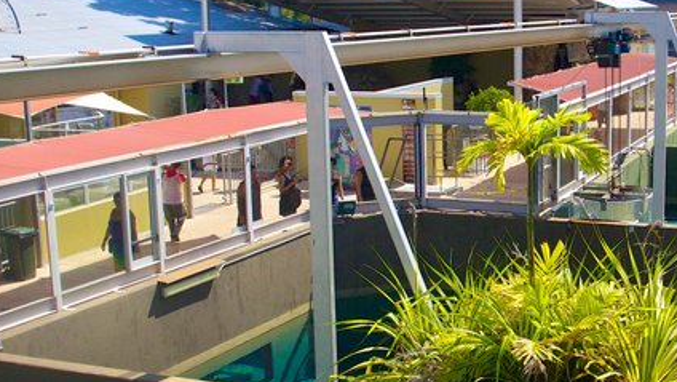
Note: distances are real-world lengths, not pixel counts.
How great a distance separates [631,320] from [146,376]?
16.0 ft

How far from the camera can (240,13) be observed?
103 ft

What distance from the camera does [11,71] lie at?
8.68 m

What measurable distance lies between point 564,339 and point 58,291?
7549mm

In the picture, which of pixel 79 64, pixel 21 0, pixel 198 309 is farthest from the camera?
pixel 21 0

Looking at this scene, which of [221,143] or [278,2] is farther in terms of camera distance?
[278,2]

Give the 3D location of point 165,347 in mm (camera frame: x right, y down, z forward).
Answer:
(-2145, 1972, 14639)

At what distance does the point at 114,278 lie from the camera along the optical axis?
1445cm

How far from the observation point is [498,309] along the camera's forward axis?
7744 millimetres

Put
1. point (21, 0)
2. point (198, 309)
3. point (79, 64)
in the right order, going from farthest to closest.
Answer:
point (21, 0), point (198, 309), point (79, 64)

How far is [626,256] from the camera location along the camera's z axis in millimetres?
13809

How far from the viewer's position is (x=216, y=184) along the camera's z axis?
20.3 meters

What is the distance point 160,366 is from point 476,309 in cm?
748

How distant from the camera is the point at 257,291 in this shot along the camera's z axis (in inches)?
650

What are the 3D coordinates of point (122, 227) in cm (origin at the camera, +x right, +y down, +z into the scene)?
(-264, 46, 1450)

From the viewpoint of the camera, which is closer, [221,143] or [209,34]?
[209,34]

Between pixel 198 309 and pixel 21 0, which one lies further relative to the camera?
pixel 21 0

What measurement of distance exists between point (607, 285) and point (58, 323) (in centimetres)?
709

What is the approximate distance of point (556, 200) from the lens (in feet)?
53.6

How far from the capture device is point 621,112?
84.1 ft

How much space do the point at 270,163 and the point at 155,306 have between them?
6.08 m

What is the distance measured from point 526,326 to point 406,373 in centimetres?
92

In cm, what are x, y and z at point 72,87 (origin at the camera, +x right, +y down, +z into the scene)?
(-202, -80, 909)
